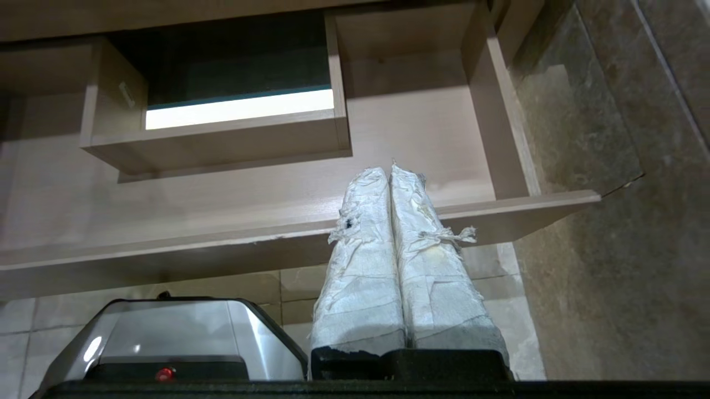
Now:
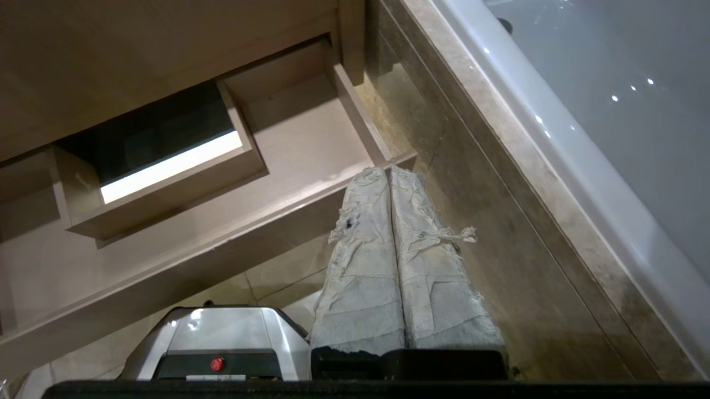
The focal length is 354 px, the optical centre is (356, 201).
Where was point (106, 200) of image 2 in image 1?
[146, 127]
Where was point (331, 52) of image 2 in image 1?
[486, 20]
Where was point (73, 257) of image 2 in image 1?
[87, 183]
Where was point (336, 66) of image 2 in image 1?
[490, 40]
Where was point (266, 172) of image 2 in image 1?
[349, 152]
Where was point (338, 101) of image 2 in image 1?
[468, 90]
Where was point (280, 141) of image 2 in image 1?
[380, 118]
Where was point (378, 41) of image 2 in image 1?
[561, 22]
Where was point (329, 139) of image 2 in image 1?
[442, 135]
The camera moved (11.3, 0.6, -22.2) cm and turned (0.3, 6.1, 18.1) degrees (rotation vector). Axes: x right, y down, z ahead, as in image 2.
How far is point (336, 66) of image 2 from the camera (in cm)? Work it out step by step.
In image 1: (490, 40)
Lens distortion: small
Corrected for the turn = (490, 40) rotated by (-0.3, -6.1, -18.1) degrees = (395, 19)
Parallax in x = 395 - 336 = 59 px
Pixels from centre = 395 - 356 = 39 px
Depth = (focal length × move right - pixels from centre × move ahead) / parallax = (354 × 11.3 - 39 × (-22.2)) / 59 = (4000.2 - (-865.8)) / 59 = 4866 / 59 = 82.5 cm
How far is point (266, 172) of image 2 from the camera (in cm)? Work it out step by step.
In image 1: (349, 152)
Lens distortion: small
Corrected for the turn = (349, 152) rotated by (-0.3, -6.1, -18.1) degrees = (297, 164)
Parallax in x = 297 - 266 = 31 px
Pixels from centre = 297 - 356 = -59 px
Depth = (focal length × move right - pixels from centre × move ahead) / parallax = (354 × 11.3 - (-59) × (-22.2)) / 31 = (4000.2 - 1309.8) / 31 = 2690.4 / 31 = 86.8 cm
